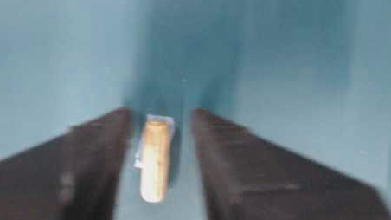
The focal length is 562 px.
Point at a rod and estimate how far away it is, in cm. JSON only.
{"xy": [154, 156], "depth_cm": 17.8}
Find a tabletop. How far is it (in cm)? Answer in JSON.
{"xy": [0, 16], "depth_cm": 17.6}
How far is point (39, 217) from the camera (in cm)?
9.7
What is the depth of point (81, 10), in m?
0.174
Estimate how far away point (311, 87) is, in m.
0.177
